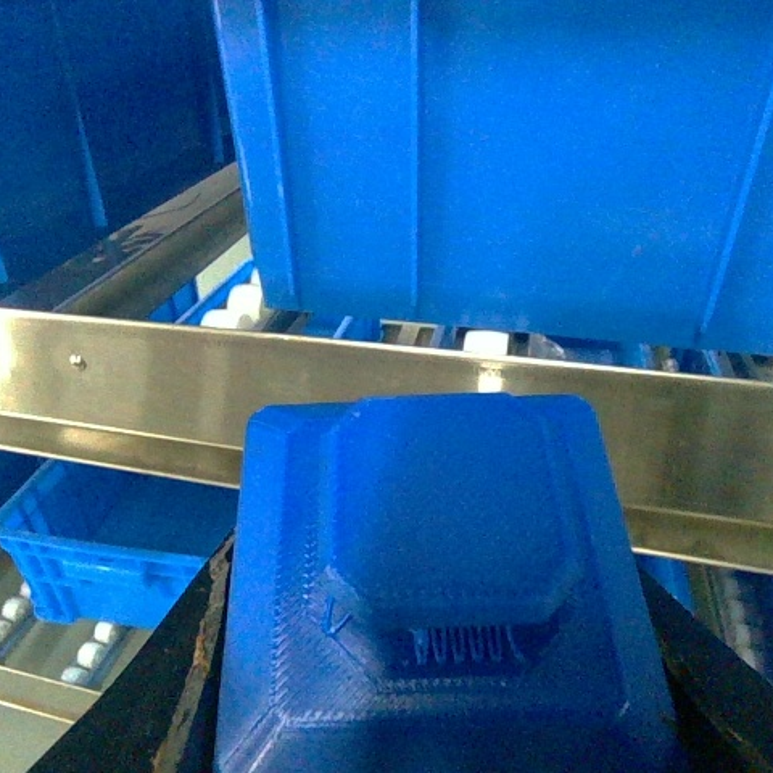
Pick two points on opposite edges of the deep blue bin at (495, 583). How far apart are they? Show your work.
Physical size: about 4.4 cm
Edges: (232, 583), (638, 583)
Size in pixels = 638 - 232 = 406 px
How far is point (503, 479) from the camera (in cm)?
7.2
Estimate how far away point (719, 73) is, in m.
0.248
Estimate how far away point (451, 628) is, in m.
0.064
